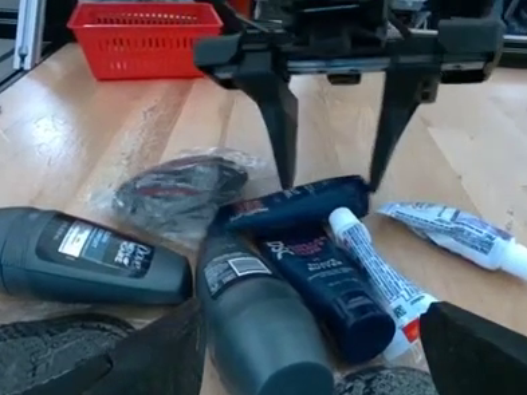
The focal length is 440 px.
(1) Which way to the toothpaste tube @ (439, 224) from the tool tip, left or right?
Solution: right
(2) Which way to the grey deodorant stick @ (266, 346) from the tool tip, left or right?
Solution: left
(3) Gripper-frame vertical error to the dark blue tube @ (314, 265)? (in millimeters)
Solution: 32 mm down
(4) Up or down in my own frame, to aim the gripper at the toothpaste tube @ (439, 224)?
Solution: down
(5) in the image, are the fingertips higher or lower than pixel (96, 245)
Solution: lower
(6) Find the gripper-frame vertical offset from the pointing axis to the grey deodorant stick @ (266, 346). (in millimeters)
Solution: 33 mm down
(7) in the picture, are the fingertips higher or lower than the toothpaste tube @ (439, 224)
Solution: lower
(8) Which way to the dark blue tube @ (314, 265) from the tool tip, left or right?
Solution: right
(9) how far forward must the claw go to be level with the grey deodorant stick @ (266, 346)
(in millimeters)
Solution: 37 mm
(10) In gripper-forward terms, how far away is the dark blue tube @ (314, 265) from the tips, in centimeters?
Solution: 10.6 cm
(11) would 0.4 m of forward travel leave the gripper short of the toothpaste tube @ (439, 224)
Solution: no
